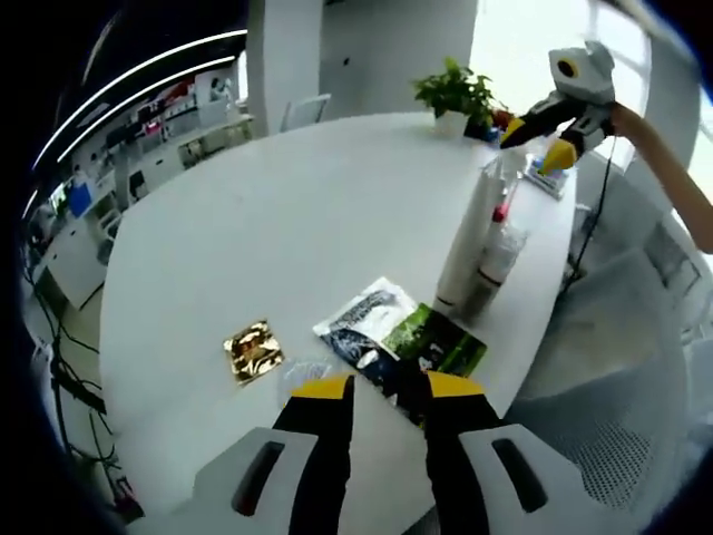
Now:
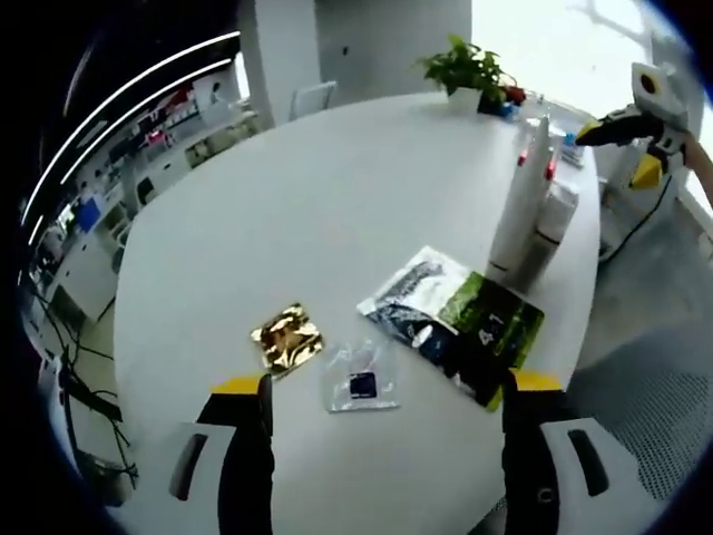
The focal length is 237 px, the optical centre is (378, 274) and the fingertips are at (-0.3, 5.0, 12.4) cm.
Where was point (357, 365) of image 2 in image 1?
[309, 377]
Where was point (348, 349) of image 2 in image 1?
[302, 363]
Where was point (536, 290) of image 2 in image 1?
[481, 324]
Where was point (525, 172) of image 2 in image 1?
[470, 215]
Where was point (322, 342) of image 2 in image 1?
[282, 356]
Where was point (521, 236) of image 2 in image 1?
[465, 275]
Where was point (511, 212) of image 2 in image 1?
[456, 252]
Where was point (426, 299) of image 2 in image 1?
[374, 326]
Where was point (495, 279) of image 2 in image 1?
[442, 311]
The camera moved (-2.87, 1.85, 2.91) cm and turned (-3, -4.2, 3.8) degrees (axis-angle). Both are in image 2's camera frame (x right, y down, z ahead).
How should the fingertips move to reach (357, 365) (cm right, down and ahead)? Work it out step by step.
Same point in image 1: (309, 377)
Lens distortion: too large to triangulate
Depth by eye ≈ 19.3 cm
Right of the camera ≈ -1.9 cm
Down from the camera ≈ 7.8 cm
Offset = (right, down, depth) - fingertips = (-1.9, 7.8, 19.3) - (-0.3, 5.0, 12.4) = (-1.6, 2.8, 6.9) cm
Between the fingers? no
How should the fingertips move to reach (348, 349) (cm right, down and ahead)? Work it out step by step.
Same point in image 1: (302, 363)
Lens distortion: too large to triangulate
Depth by eye ≈ 20.3 cm
Right of the camera ≈ -2.7 cm
Down from the camera ≈ 6.7 cm
Offset = (right, down, depth) - fingertips = (-2.7, 6.7, 20.3) - (-0.3, 5.0, 12.4) = (-2.4, 1.7, 7.9) cm
Between the fingers? no
